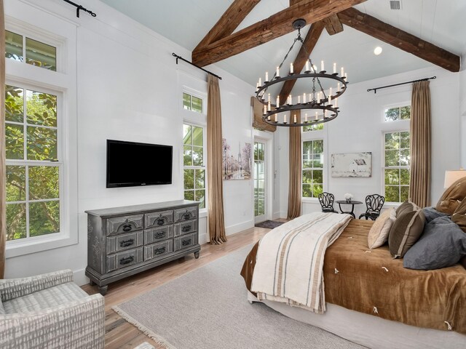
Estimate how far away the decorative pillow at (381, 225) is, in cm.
220.9
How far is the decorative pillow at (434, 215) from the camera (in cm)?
243.0
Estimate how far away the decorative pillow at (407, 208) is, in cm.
251.0
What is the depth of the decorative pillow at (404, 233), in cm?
189.9
